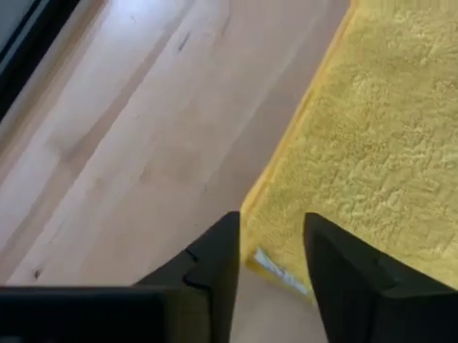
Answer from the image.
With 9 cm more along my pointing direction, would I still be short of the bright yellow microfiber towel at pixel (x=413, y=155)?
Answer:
no
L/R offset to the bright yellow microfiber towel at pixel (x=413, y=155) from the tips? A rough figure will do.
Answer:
right 8 cm
